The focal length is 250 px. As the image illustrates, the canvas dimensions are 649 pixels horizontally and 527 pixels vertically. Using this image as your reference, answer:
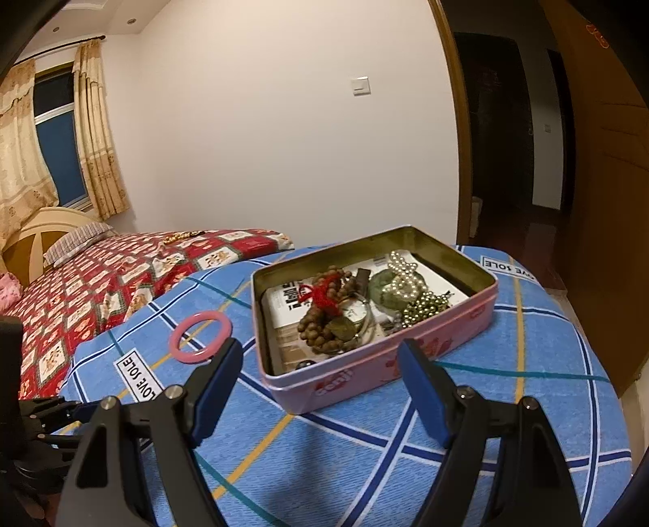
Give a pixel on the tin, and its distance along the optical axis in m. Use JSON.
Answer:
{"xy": [381, 365], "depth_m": 0.157}

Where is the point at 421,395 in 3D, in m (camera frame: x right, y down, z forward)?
(0.039, 0.044, 0.080)

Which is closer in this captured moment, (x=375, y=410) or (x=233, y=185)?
(x=375, y=410)

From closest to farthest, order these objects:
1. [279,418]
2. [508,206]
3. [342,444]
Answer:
[342,444]
[279,418]
[508,206]

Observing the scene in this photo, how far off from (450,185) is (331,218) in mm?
691

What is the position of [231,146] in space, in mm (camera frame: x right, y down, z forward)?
(-564, -855, 1402)

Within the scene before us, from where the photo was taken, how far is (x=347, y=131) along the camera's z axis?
42.97 inches

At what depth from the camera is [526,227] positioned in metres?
1.773

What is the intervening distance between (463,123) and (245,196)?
54.23 inches

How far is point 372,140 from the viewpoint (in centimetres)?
106.7

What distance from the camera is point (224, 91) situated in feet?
3.898

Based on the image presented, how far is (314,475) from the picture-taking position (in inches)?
4.63

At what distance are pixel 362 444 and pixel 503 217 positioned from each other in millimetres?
2780

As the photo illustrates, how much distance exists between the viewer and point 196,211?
186.1 cm

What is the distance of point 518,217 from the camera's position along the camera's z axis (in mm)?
1977

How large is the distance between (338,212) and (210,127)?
1.086 m

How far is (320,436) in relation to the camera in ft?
0.469

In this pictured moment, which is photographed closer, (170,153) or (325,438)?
(325,438)

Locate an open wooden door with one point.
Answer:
[600,202]
